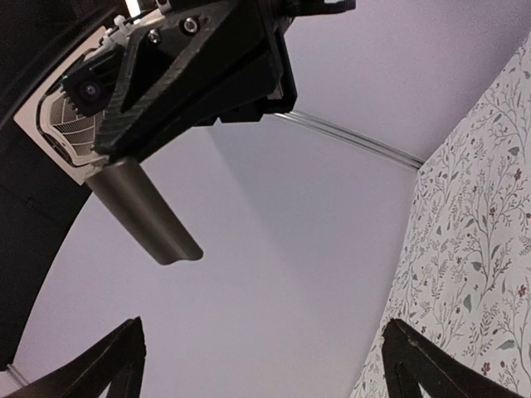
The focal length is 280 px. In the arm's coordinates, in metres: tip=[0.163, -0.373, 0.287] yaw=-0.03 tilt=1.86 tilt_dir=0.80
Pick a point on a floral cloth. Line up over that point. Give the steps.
Floral cloth: at (460, 289)
Going straight down, the gripper lands: right of the picture
Gap right in the picture ≈ 0.126 m (as if seen from straight overhead; perspective puts the point's pixel left of the landing spot)
Gap up in the picture ≈ 0.297 m
Picture right, in the arm's axes = (cos(yaw), sin(yaw)) = (cos(-0.03), sin(-0.03)) = (1.000, -0.030)
Picture up, in the arm's axes = (-sin(yaw), cos(yaw)) = (0.030, 1.000)
Move = gap right × picture right + gap up × picture up = 0.126 × (1.000, -0.030) + 0.297 × (0.030, 1.000) = (0.135, 0.293) m
New position = tip + move = (0.163, -0.373) + (0.135, 0.293) = (0.298, -0.080) m
Length of the move = √(0.135² + 0.293²) = 0.323 m
Lined up already (within 0.02 m)? 0.323 ≥ 0.02, so no
